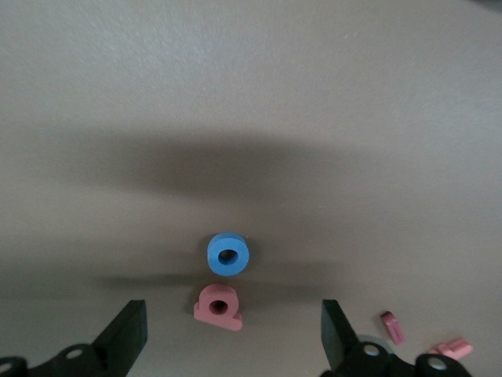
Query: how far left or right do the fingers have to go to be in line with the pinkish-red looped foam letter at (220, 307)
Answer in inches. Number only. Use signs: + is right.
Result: -0.4
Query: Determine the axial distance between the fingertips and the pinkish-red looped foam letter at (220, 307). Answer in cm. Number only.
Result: 3.0
